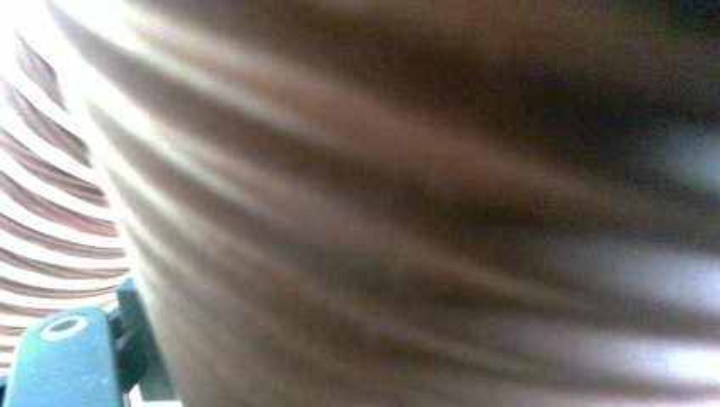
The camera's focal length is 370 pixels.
Need depth of pixel column 104, row 253 from the camera. Answer in centimetres.
14.7
How far off is pixel column 38, row 180 from whoever took this picture, in centimetres?
12.3
Which has the lower depth value, pixel column 26, row 21 or pixel column 17, row 302?
pixel column 26, row 21
If I'm looking through this camera, how far away is pixel column 17, row 273, in centimetres?
14.1
how about pixel column 55, row 268, is it farther than 30 centimeters from the camera
Reply YES or NO.
NO
Looking at this photo, what's the depth of pixel column 26, row 289, in centimetres?
14.6
Estimate the true distance between pixel column 38, row 180 and pixel column 26, row 289. Answer in centimetres.
5.4
